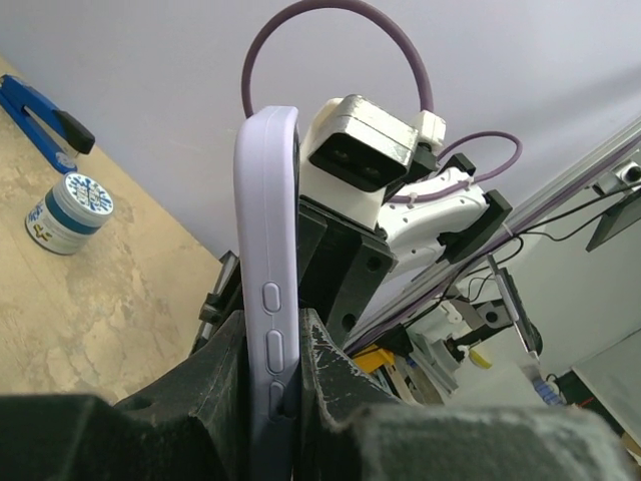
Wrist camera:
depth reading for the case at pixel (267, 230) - 9 cm
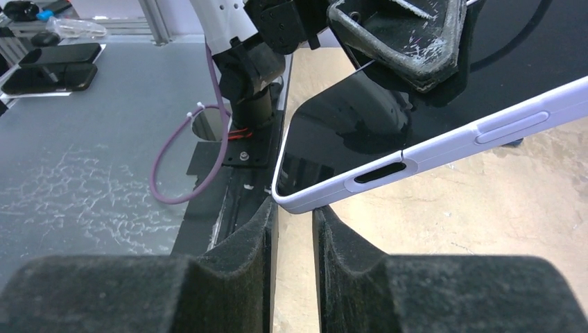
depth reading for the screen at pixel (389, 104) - 12 cm
